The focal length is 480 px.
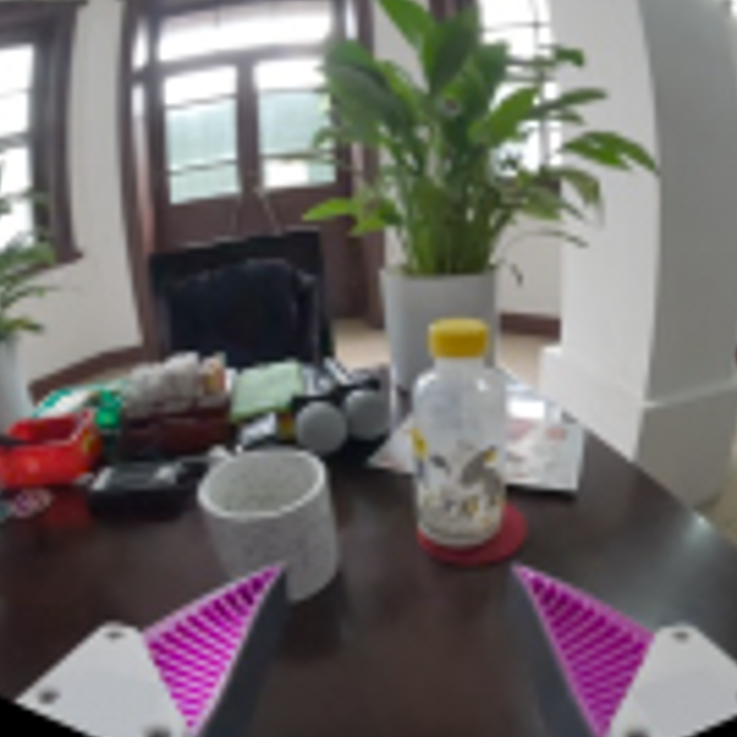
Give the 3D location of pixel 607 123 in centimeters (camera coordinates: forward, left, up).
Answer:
(101.6, -60.8, 64.2)

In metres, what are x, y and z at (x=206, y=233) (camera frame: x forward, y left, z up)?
(3.693, 1.335, 1.106)

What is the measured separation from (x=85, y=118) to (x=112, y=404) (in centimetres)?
345.4

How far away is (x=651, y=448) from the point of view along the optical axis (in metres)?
1.123

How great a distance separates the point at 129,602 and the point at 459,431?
10.93 inches

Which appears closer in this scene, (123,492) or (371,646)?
(371,646)

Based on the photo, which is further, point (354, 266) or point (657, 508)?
point (354, 266)

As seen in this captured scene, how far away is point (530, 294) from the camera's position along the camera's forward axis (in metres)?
3.344

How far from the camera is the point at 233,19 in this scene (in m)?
3.057

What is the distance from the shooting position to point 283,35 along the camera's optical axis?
3207 millimetres

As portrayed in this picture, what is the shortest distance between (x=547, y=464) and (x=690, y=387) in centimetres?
100.8

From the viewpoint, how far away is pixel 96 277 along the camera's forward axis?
320.0 centimetres

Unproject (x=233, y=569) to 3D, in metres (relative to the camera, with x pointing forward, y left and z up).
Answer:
(0.298, 0.093, -0.135)

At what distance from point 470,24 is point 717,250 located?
1014 mm

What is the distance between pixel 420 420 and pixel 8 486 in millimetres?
513

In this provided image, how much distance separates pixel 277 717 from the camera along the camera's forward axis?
21.3cm

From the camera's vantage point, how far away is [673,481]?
3.900 feet

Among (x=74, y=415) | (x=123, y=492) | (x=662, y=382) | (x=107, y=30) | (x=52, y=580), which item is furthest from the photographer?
(x=107, y=30)

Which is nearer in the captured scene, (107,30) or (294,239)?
(294,239)

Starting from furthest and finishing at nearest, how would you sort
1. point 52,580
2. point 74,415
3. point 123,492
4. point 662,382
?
point 662,382, point 74,415, point 123,492, point 52,580

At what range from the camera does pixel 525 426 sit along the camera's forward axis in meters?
0.517

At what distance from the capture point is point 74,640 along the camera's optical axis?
0.834 feet

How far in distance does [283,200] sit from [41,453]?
3.543 meters
